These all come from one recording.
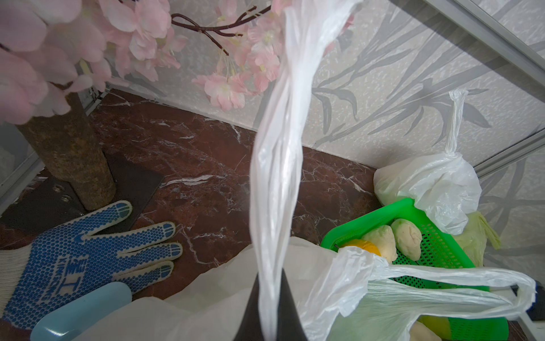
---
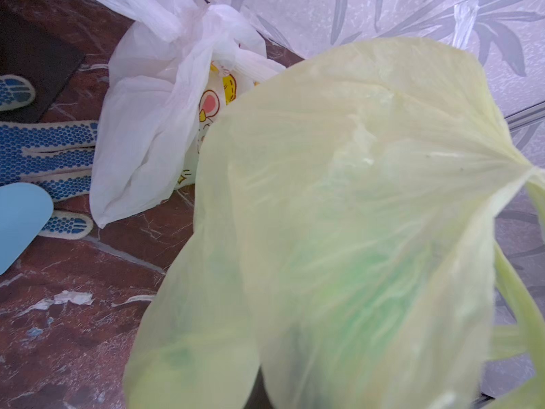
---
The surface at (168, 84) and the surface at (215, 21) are 81 mm apart.
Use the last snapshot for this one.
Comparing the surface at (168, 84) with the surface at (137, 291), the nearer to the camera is the surface at (168, 84).
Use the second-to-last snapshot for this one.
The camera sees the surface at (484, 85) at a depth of 487 mm.
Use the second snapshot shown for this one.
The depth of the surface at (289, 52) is 493 mm.
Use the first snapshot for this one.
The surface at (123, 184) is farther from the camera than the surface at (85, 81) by 202 mm.
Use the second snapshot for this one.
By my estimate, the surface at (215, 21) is 222 mm from the camera.
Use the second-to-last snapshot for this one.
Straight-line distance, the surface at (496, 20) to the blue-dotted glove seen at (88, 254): 754 mm.
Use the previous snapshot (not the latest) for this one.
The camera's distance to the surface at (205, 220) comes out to 355 mm.
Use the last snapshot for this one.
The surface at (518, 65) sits 507 mm from the camera.
